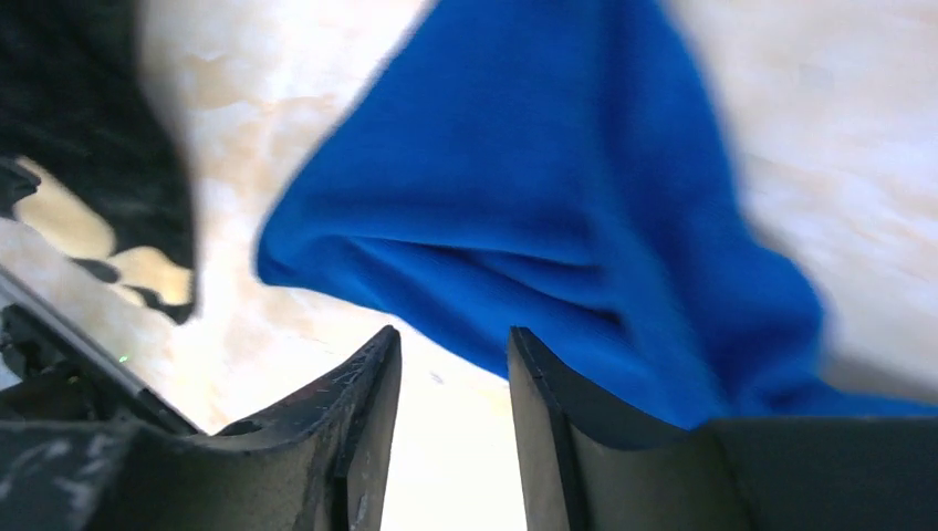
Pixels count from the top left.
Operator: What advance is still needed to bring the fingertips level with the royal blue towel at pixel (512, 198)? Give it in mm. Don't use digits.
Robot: Seventy-two millimetres
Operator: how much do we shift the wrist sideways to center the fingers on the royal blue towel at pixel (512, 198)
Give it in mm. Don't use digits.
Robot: Twenty-two millimetres right
